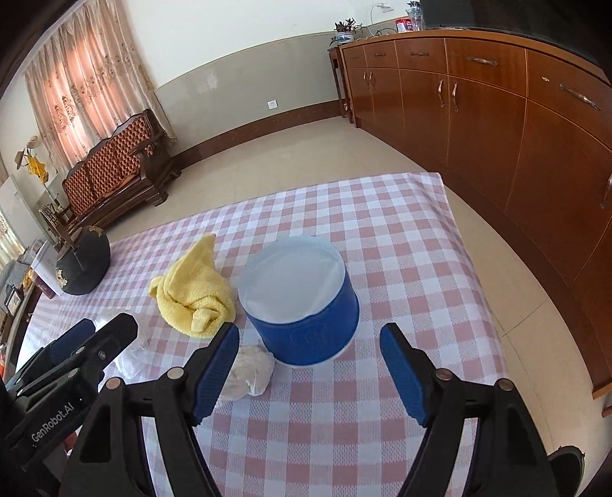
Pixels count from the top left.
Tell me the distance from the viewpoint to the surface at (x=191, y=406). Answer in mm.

59 millimeters.

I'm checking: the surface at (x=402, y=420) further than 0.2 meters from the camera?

No.

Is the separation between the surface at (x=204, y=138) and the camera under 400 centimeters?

Yes.

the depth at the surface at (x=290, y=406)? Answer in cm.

13.4 centimeters.

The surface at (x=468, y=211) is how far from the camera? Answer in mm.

825 millimeters.

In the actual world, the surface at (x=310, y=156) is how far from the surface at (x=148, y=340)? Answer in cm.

155.5 centimeters.

